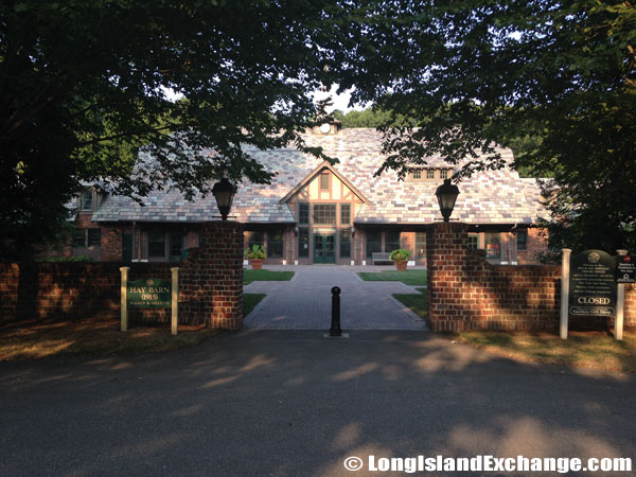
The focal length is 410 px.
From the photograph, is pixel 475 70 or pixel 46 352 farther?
pixel 475 70

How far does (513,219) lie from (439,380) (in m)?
26.2

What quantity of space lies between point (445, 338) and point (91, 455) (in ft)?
21.3

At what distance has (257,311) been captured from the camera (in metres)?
11.1

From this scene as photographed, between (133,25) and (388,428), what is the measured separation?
636cm

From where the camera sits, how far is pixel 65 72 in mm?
7098

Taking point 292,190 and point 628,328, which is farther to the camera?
point 292,190

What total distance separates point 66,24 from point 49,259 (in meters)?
21.5

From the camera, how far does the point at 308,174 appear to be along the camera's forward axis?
3047 centimetres

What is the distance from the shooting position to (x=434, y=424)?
14.0 feet

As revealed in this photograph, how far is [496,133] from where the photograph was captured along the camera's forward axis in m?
7.63

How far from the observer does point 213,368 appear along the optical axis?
20.5 feet

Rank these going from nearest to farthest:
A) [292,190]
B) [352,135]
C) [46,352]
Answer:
[46,352]
[292,190]
[352,135]

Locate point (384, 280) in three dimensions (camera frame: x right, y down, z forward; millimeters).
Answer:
(3164, 2000, 19625)

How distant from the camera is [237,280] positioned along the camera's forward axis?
354 inches

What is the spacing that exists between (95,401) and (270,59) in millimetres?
5994

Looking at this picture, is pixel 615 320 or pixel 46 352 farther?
pixel 615 320

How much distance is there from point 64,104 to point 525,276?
11.6 metres

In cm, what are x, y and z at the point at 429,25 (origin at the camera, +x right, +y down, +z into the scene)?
(242, -460, 889)

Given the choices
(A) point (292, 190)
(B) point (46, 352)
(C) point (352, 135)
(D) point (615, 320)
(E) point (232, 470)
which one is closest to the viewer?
(E) point (232, 470)

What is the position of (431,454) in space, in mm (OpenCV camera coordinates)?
(1014, 1920, 3658)

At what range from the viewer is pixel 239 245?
909cm

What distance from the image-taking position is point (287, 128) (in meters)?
8.45
